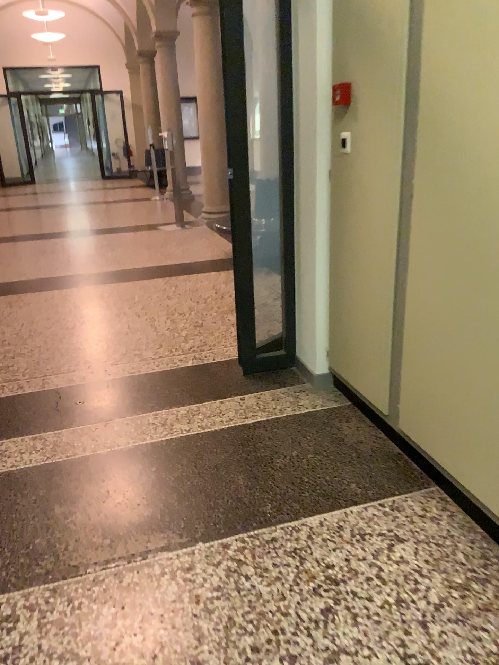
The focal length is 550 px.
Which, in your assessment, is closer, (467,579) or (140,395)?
(467,579)

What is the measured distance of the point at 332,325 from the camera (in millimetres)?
2924

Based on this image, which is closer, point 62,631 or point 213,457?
point 62,631

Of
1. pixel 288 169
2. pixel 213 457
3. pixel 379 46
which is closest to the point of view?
pixel 379 46

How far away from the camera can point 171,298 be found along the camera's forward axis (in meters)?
4.64

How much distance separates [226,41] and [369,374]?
1774 millimetres

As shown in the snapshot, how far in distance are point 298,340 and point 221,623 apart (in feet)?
5.98

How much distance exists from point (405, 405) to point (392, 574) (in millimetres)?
727

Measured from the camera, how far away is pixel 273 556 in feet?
6.23

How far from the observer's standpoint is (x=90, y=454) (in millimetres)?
2525

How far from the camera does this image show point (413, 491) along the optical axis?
86.0 inches

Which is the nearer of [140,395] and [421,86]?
[421,86]

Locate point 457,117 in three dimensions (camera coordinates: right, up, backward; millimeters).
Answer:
(653, 651, -1726)

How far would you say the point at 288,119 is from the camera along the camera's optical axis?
281cm

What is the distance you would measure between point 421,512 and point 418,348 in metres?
0.62

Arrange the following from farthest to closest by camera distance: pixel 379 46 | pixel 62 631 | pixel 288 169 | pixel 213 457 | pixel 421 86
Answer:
pixel 288 169 → pixel 213 457 → pixel 379 46 → pixel 421 86 → pixel 62 631

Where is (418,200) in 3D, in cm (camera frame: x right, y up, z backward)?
(62, 46, -201)

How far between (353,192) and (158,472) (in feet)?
4.93

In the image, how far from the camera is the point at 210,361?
3445 millimetres

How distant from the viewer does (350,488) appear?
222cm

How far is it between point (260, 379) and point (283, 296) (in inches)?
19.6

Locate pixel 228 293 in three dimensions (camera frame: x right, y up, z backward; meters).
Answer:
(-0.17, 0.27, -4.64)

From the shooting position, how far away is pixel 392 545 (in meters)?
1.92
